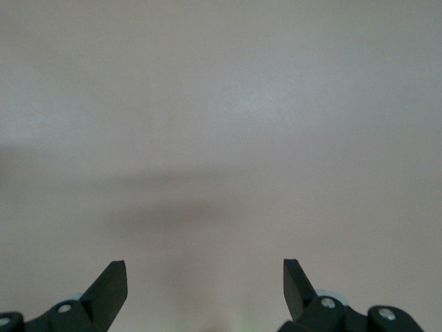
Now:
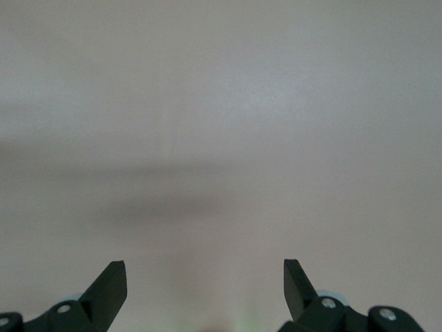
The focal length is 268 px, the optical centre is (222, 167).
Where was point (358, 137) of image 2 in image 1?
[347, 136]
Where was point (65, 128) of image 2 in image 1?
[63, 136]
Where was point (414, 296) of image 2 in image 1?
[408, 291]
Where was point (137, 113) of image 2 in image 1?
[132, 120]
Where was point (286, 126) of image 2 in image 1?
[276, 128]
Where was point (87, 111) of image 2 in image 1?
[83, 120]
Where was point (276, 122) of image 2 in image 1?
[266, 124]
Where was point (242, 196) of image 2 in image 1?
[235, 198]
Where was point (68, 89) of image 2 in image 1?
[64, 99]
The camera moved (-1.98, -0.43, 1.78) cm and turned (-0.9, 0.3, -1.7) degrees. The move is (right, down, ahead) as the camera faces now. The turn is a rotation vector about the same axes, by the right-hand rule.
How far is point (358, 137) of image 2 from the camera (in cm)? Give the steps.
In image 1: (347, 136)
Lens distortion: small
With the camera's turn undone = (347, 136) rotated by (0.9, -0.3, 1.7) degrees = (346, 136)
Shift in x = 346 - 358 = -12 px
Pixels from centre = 346 - 222 = 124 px
Depth = (focal length · move right - pixels from centre · move ahead) / shift = (268 · (-1.98) - 124 · 1.78) / (-12) = (-530.64 - 220.72) / (-12) = -751.36 / (-12) = 62.6 cm
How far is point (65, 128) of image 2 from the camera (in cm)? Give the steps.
In image 1: (63, 136)
Lens distortion: small
With the camera's turn undone = (63, 136) rotated by (0.9, -0.3, 1.7) degrees = (62, 127)
Shift in x = 62 - 65 = -3 px, too small to triangulate
Estimated depth ≈ 63.0 cm
